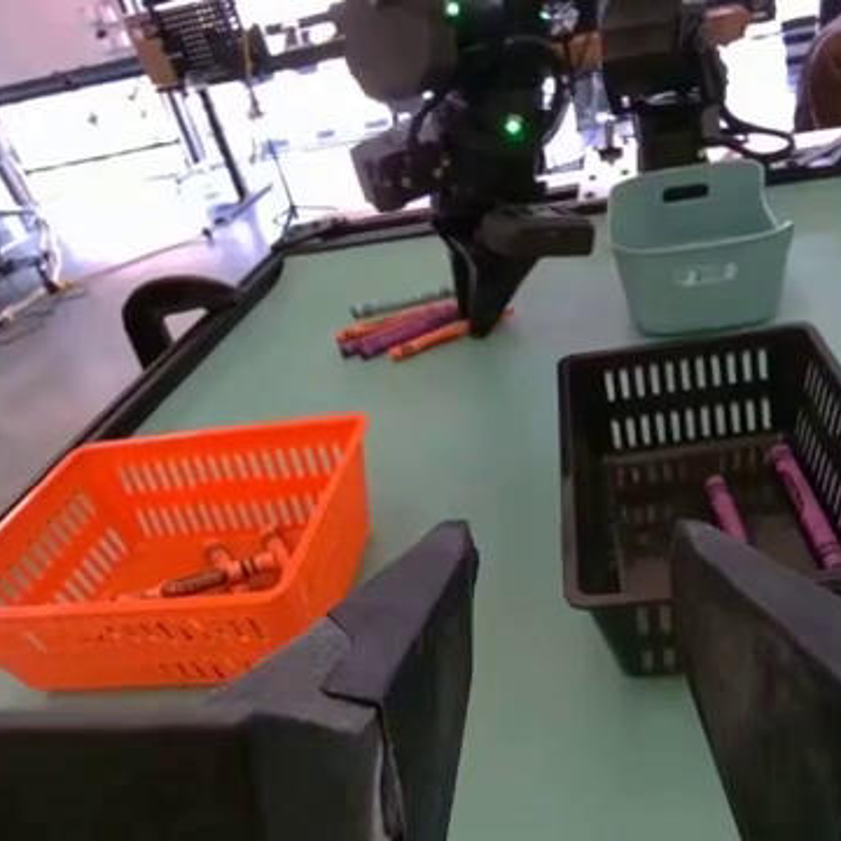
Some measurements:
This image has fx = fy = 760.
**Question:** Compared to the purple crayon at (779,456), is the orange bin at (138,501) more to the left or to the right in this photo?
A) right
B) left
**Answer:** B

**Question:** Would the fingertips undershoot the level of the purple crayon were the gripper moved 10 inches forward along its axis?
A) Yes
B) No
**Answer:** B

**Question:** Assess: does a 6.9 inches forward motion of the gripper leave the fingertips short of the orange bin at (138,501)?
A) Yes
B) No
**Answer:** A

